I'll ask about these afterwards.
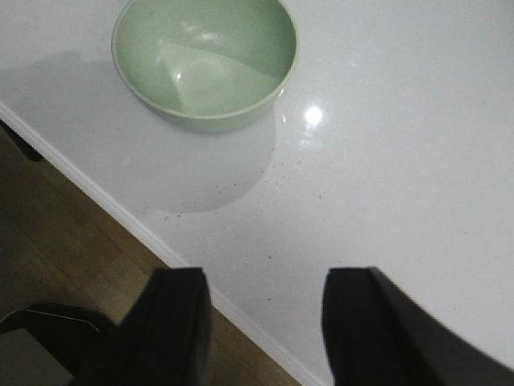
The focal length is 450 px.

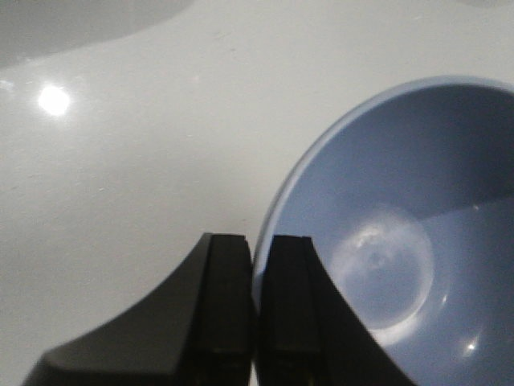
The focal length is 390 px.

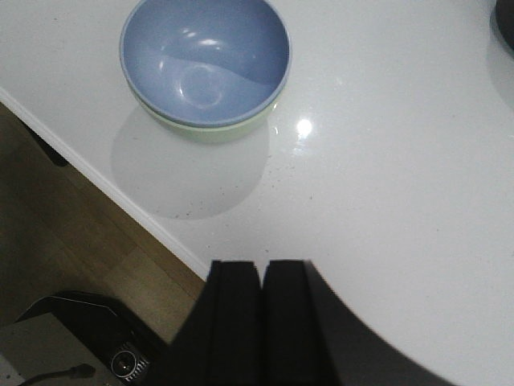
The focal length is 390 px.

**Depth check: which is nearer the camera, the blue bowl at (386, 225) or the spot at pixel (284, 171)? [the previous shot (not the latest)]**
The blue bowl at (386, 225).

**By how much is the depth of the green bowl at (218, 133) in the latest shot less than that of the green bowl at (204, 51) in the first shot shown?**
65 mm.

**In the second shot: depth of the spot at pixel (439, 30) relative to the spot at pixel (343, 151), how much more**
Roughly 249 mm.

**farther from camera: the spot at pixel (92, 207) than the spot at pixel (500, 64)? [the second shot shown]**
No.

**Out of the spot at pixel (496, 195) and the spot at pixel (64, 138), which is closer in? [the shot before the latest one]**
The spot at pixel (496, 195).

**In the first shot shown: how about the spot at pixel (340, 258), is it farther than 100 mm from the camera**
Yes.

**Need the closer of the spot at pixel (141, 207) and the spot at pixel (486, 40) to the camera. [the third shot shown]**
The spot at pixel (141, 207).

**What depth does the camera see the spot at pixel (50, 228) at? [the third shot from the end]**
Roughly 1108 mm.

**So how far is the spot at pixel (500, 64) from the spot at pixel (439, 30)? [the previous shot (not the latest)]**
Roughly 69 mm.

